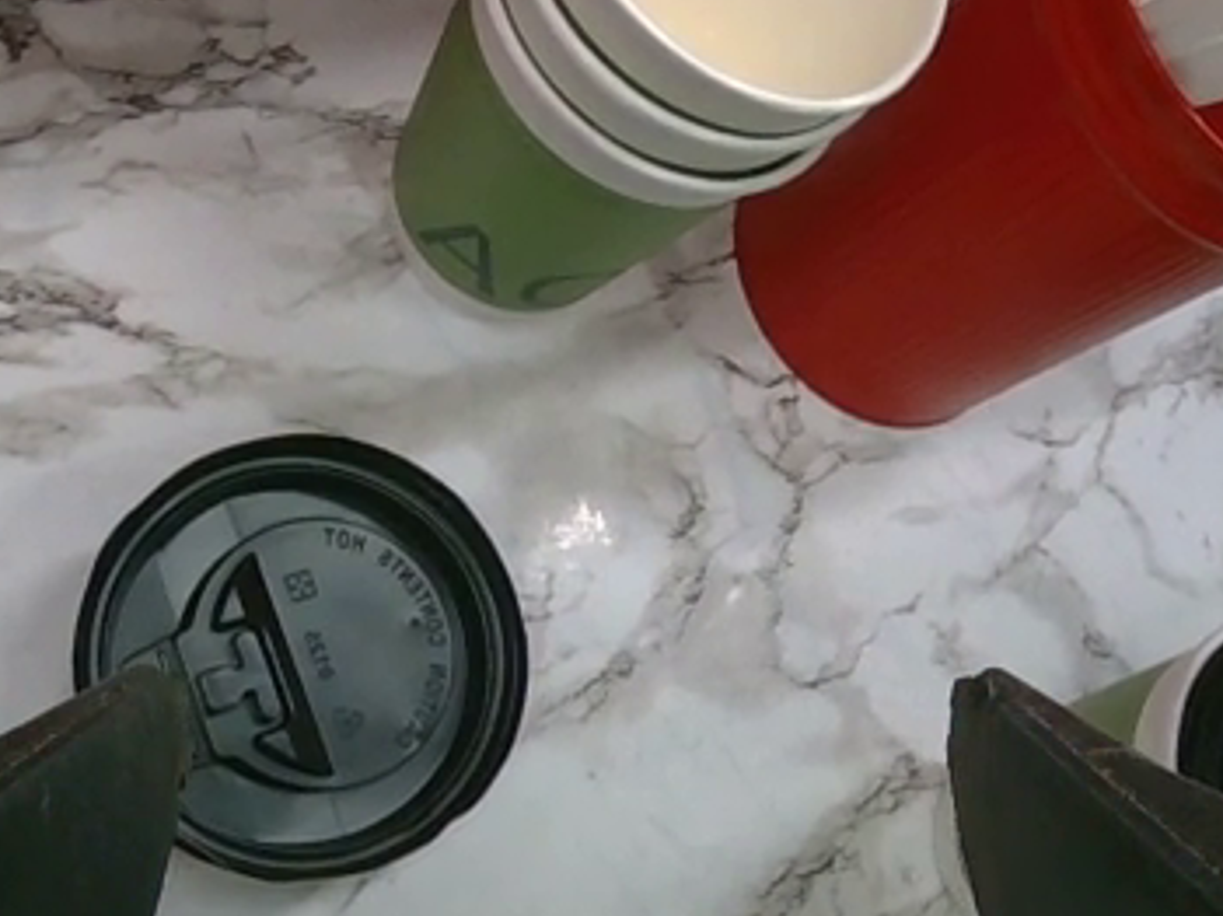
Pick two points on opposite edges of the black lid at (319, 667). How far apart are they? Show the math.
Real size ≈ 9.3 cm
Edge pixels: (192, 465), (428, 841)
Apparent size = √((428 − 192)² + (841 − 465)²) = 444 px
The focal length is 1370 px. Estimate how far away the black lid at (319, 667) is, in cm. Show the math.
Depth = focal length × real size / apparent size = 1370 × 9.3 / 444 = 28.7 cm
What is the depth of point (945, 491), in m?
0.431
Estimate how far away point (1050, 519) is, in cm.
44.9
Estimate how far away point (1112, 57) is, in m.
0.289
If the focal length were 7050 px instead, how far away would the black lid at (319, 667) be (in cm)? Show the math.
Depth = focal length × real size / apparent size = 7050 × 9.3 / 444 = 147.7 cm
